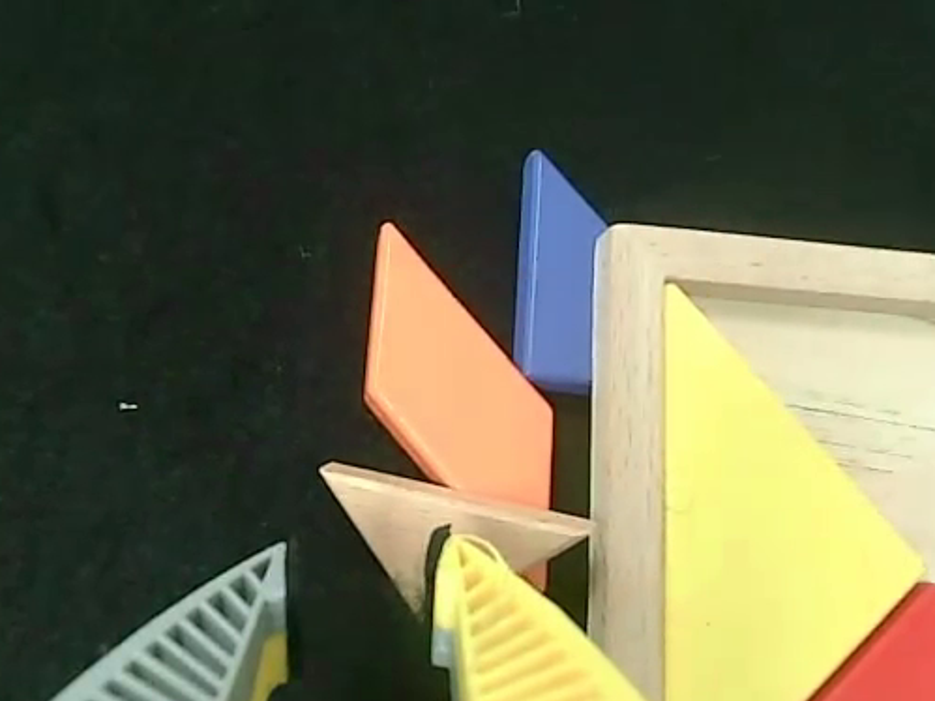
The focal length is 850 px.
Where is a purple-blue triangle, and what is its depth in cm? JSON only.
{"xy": [563, 227], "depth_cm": 16.9}
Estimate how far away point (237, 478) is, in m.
0.158
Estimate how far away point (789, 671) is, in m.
0.147
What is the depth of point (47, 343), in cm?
16.2
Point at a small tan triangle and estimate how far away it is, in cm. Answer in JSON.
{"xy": [396, 512], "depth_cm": 14.9}
